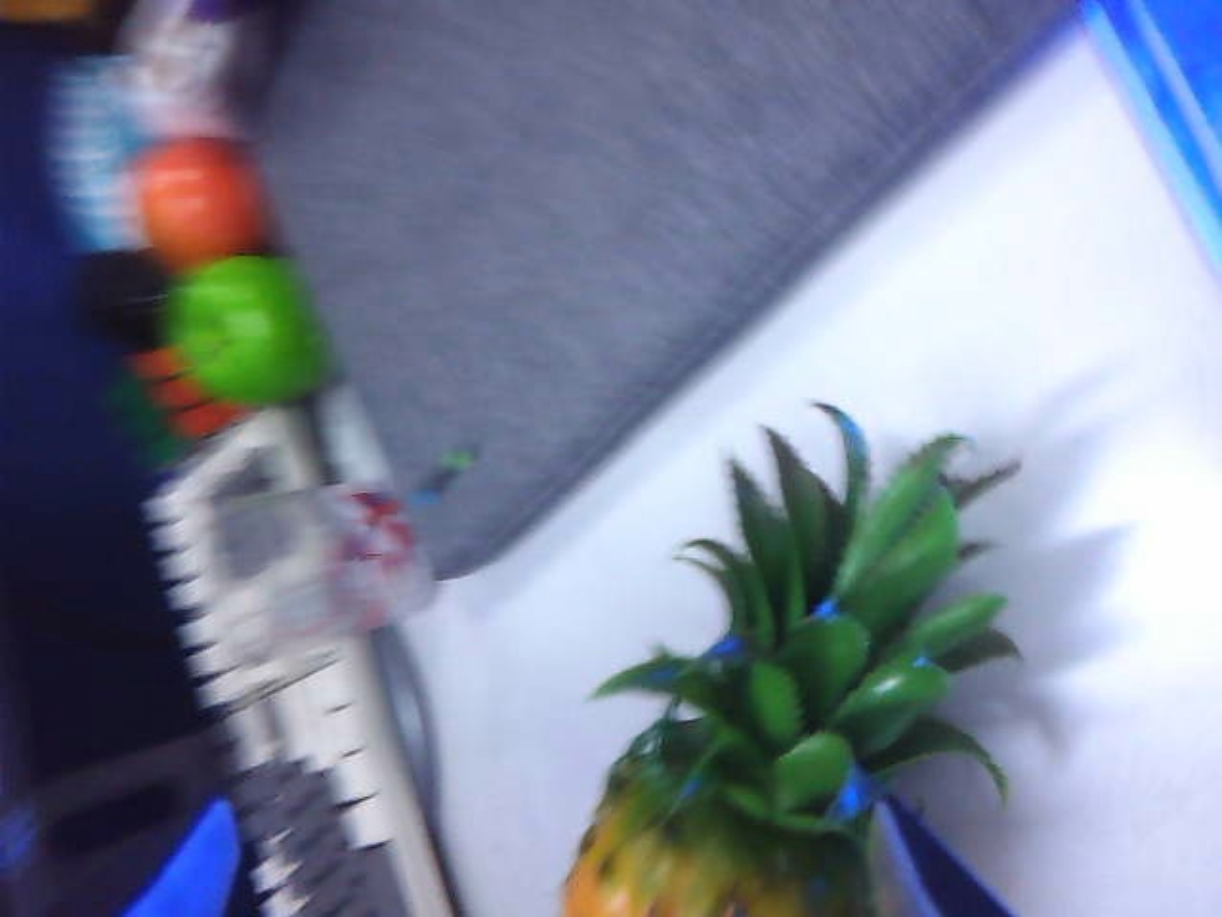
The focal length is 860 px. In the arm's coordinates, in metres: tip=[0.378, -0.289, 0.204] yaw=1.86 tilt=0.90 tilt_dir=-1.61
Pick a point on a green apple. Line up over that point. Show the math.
Green apple: pixel (249, 335)
Where the gripper would land: (1158, 520)
Gap right in the picture ≈ -0.393 m
Gap up in the picture ≈ 0.008 m
Picture right, in the arm's axes = (cos(yaw), sin(yaw)) = (cos(1.86), sin(1.86)) = (-0.285, 0.958)
Picture up, in the arm's axes = (-sin(yaw), cos(yaw)) = (-0.958, -0.285)
Move = gap right · picture right + gap up · picture up = -0.393 · (-0.285, 0.958) + 0.008 · (-0.958, -0.285) = (0.104, -0.379) m
New position = tip + move = (0.378, -0.289) + (0.104, -0.379) = (0.482, -0.668) m
Length of the move = √(0.104² + (-0.379)²) = 0.393 m
Lined up to begin with (within 0.02 m)? 0.393 ≥ 0.02, so no
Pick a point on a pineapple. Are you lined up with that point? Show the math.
Pineapple: pixel (736, 810)
Where the gripper would land: (1158, 520)
Gap right in the picture ≈ -0.055 m
Gap up in the picture ≈ -0.076 m
Picture right, in the arm's axes = (cos(yaw), sin(yaw)) = (cos(1.86), sin(1.86)) = (-0.285, 0.958)
Picture up, in the arm's axes = (-sin(yaw), cos(yaw)) = (-0.958, -0.285)
Move = gap right · picture right + gap up · picture up = -0.055 · (-0.285, 0.958) + (-0.076) · (-0.958, -0.285) = (0.088, -0.031) m
New position = tip + move = (0.378, -0.289) + (0.088, -0.031) = (0.466, -0.320) m
Length of the move = √(0.088² + (-0.031)²) = 0.093 m
Lined up (within 0.02 m)? 0.093 ≥ 0.02, so no
